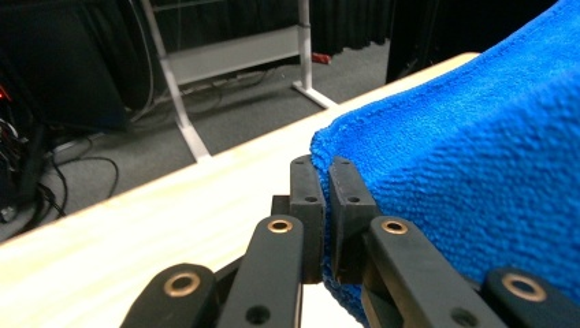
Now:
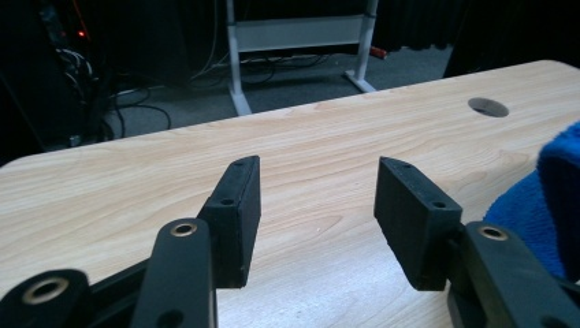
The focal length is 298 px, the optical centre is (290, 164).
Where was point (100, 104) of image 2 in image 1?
[33, 167]
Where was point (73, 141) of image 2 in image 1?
[6, 215]
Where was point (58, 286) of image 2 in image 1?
on the gripper
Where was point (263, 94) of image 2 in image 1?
[213, 122]
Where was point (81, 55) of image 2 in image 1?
[2, 119]
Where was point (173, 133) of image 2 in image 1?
[62, 227]
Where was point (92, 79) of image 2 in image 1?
[19, 142]
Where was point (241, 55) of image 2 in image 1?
[181, 87]
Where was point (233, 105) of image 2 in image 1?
[184, 141]
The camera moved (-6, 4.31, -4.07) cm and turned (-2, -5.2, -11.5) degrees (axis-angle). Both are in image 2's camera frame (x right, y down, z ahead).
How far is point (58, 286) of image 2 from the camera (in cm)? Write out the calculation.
Same point in image 1: it moves with the camera, so can't triangulate
Depth ≈ 5.5 cm
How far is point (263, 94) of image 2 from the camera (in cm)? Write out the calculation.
Same point in image 1: (213, 122)
Lens distortion: small
With the camera's turn undone = (213, 122) rotated by (2, 5.2, 11.5) degrees = (251, 101)
Parallax in x = 251 - 263 = -12 px
Pixels from centre = 251 - 290 = -39 px
Depth = (focal length · move right - pixels from centre · move ahead) / parallax = (298 · (-6) - (-39) · (-4.07)) / (-12) = (-1788 - 158.73) / (-12) = -1946.73 / (-12) = 162.2 cm
